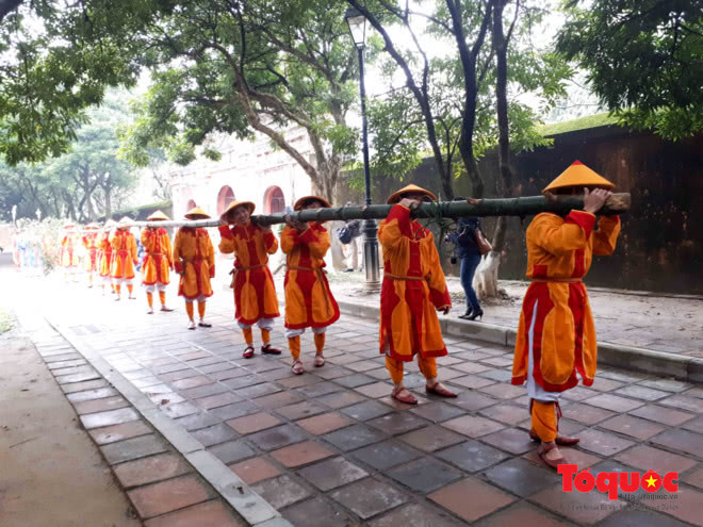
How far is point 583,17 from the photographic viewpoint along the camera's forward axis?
729cm

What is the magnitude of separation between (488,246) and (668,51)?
314 cm

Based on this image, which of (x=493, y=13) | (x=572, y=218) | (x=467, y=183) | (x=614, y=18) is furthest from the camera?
(x=467, y=183)

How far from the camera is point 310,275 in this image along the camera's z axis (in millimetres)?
5738

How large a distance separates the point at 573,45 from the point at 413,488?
589 cm

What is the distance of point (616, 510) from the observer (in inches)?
110

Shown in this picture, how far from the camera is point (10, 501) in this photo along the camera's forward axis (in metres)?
3.08

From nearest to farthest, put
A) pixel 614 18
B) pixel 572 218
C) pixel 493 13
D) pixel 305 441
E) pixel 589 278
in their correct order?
1. pixel 572 218
2. pixel 305 441
3. pixel 614 18
4. pixel 493 13
5. pixel 589 278

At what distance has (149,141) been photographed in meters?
13.6

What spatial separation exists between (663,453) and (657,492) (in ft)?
1.88

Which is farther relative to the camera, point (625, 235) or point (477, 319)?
point (625, 235)

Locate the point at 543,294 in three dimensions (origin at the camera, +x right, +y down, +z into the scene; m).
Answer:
(1.24, 0.20, 3.42)

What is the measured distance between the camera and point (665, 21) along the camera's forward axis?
588cm

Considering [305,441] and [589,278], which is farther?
[589,278]

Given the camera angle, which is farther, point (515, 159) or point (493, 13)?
point (515, 159)

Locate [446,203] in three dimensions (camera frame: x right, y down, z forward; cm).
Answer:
(68, -43, 382)

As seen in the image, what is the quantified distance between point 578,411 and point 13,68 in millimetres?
7279

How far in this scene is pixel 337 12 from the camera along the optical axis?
1098cm

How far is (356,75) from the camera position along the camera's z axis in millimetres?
13227

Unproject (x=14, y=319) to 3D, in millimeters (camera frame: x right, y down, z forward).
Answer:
(-6281, 1052, 9898)

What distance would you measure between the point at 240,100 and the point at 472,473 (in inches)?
431

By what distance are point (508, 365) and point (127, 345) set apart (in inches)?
199

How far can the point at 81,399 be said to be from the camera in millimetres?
4957
